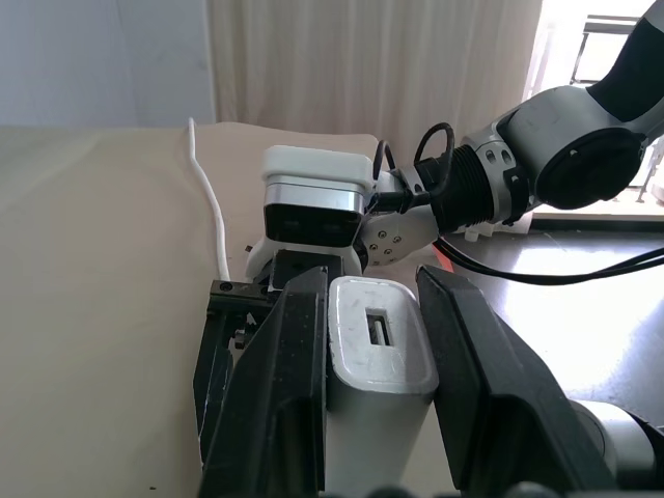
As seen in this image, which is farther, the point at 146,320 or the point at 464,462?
the point at 146,320

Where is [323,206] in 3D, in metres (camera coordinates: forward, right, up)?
(0.176, -0.004, 0.019)

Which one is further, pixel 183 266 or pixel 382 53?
pixel 382 53

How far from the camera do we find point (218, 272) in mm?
305

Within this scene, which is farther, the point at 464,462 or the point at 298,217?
the point at 298,217

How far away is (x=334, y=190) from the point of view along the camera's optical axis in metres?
0.180

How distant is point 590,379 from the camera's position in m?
1.100

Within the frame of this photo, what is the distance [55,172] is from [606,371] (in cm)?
133.3

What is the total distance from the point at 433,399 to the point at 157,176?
0.444m

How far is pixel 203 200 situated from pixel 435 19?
1261 millimetres

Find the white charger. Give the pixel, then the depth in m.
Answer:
(376, 348), 0.083 m

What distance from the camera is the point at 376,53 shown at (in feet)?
4.549

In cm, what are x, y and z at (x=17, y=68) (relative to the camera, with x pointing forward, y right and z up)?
(86.3, -67.5, 39.1)

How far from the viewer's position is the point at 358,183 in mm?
183

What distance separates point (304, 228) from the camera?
191 mm

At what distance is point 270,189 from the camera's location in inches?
7.00

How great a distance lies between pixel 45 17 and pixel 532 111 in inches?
44.96

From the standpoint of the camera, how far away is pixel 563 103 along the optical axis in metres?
0.255
